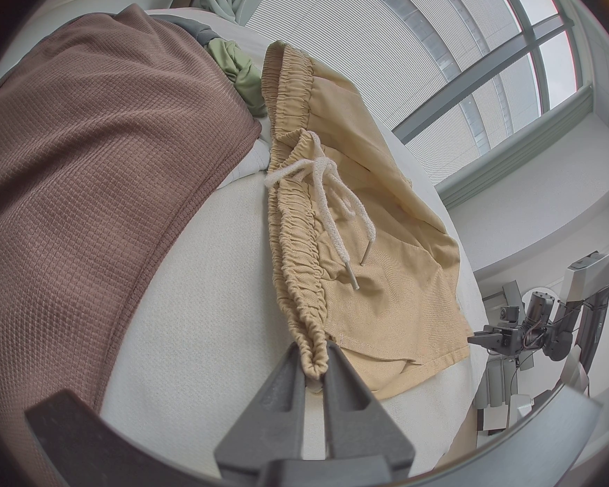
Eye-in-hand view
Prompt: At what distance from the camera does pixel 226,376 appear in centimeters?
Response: 6.6 centimetres.

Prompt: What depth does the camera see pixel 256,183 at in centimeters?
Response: 12.9 centimetres.

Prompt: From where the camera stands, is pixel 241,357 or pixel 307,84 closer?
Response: Pixel 241,357.

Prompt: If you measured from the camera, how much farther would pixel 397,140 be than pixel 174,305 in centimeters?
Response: 94.5 centimetres.

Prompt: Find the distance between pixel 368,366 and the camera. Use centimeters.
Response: 10.7 centimetres.

